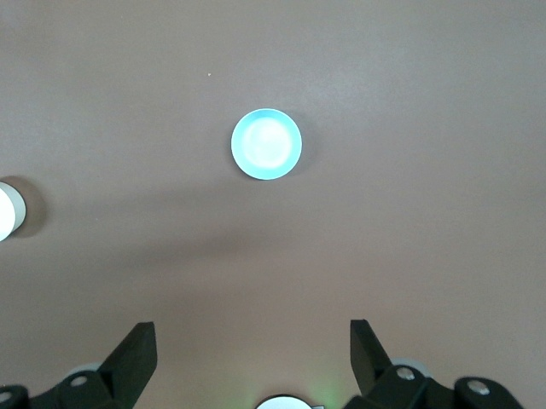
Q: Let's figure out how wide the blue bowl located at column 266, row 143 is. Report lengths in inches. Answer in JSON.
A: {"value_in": 5.0}
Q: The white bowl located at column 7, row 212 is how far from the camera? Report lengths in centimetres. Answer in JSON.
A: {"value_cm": 56.6}
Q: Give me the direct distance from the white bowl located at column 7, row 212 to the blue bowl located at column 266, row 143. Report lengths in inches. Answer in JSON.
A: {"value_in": 18.4}
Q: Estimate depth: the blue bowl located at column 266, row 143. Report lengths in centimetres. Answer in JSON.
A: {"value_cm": 60.2}
